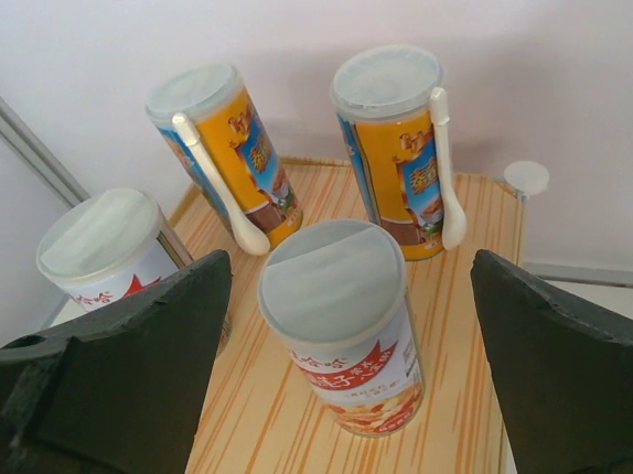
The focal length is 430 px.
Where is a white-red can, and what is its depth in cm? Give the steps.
Pixel: (332, 291)
Edge pixels: (282, 339), (411, 319)
Apparent span = √((411 − 282)² + (339 − 319)²) = 131 px
True span ≈ 5.7 cm
Depth = focal length × true span ÷ apparent span = 430 × 5.7 ÷ 131 = 18.7 cm
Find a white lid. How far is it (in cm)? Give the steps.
Pixel: (386, 82)
Edge pixels: (331, 95), (441, 68)
Apparent span = √((441 − 331)² + (95 − 68)²) = 113 px
True span ≈ 6.3 cm
Depth = focal length × true span ÷ apparent span = 430 × 6.3 ÷ 113 = 24.0 cm
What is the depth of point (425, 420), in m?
0.250
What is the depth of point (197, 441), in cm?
26.3
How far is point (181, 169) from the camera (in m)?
0.679
